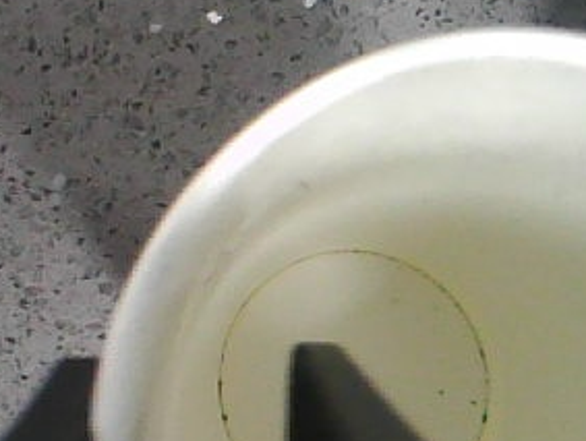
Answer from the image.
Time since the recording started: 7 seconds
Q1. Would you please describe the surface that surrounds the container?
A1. It is a grey speckled surface with dark and light flecks.

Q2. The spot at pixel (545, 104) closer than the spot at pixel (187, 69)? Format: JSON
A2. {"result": true}

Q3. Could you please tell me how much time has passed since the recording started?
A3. 7 seconds have passed since the recording started.

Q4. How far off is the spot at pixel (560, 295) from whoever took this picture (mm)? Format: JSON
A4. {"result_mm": 160}

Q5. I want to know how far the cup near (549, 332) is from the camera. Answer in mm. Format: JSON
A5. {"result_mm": 169}

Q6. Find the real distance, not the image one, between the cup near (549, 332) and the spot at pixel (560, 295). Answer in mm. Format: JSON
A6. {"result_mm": 11}

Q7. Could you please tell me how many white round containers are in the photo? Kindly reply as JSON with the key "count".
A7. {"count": 1}

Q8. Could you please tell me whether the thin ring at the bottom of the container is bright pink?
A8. No, it's dark, not pink.

